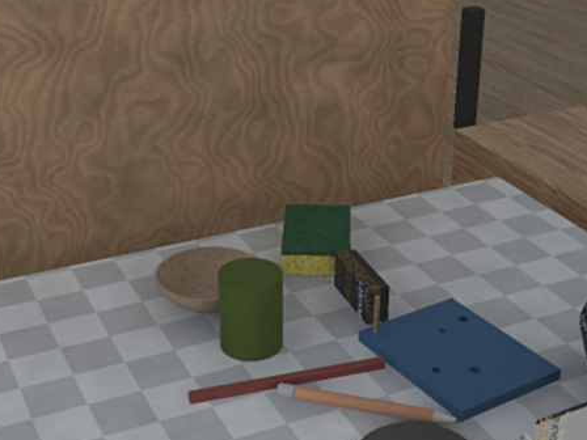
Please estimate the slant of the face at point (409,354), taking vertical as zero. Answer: approx. 90 degrees
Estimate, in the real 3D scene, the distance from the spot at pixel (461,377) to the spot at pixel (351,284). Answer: approx. 5.7 inches
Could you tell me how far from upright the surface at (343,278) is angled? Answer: approx. 0 degrees
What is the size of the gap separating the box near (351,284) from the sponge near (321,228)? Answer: approx. 0.4 inches
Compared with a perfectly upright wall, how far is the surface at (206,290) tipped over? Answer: approx. 90 degrees
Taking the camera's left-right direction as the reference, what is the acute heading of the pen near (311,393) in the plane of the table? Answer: approx. 16 degrees
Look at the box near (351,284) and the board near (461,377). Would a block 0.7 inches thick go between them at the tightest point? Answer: no
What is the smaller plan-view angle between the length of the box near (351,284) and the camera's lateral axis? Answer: approx. 69 degrees
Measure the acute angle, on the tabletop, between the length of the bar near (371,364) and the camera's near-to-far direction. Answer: approx. 72 degrees
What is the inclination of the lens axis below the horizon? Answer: approx. 26 degrees
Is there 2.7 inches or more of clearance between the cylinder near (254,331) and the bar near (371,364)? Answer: no
